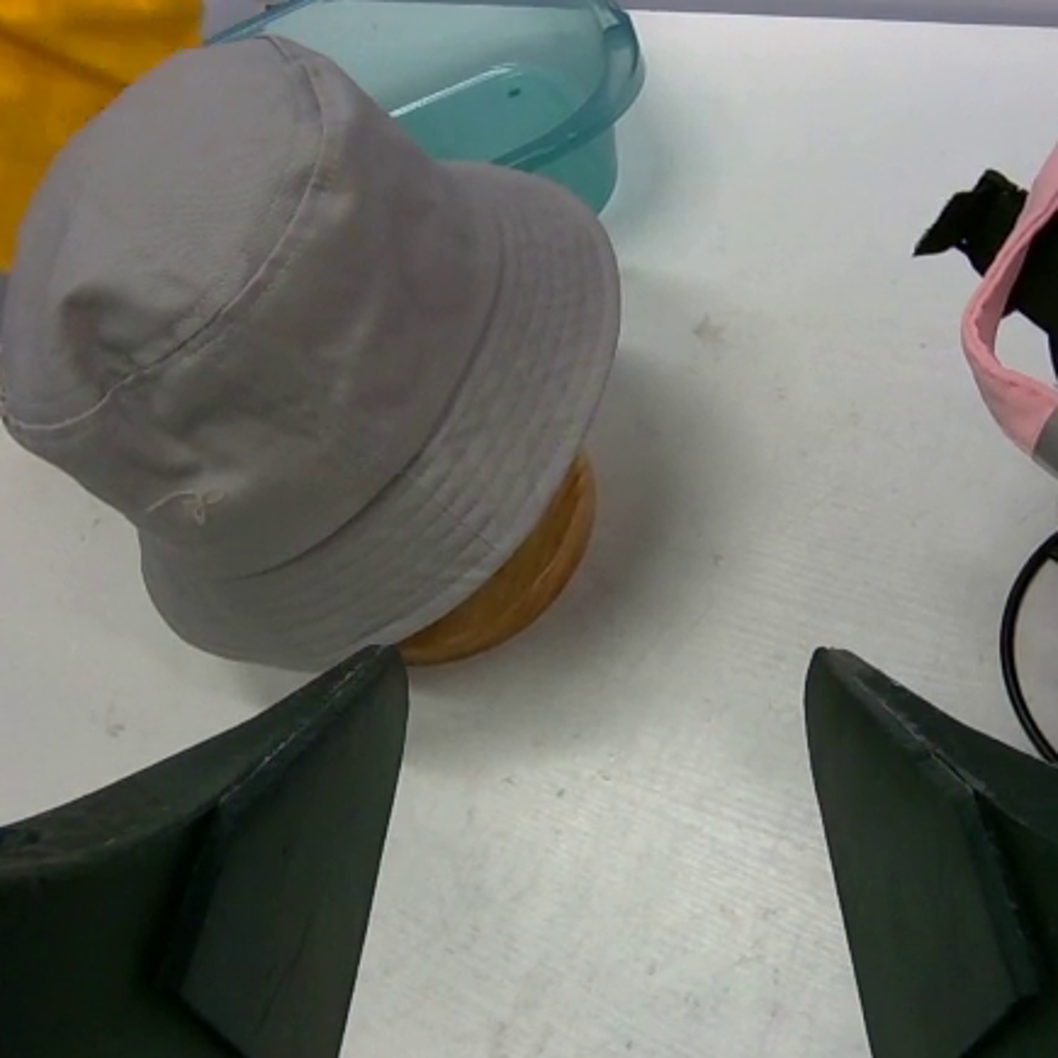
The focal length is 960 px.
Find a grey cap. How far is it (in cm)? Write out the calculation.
Position in the image: (314, 346)
Edges: (26, 222), (543, 507)
Size in the image = √((543 − 26)² + (507 − 222)²) = 590 px
True size ≈ 18.6 cm
Depth = focal length × true size / size in the image = 960 × 18.6 / 590 = 30.3 cm
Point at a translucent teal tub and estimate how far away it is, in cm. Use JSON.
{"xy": [499, 54], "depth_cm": 64.8}
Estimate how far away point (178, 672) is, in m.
0.476
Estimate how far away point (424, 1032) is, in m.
0.360
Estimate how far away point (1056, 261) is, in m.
0.227
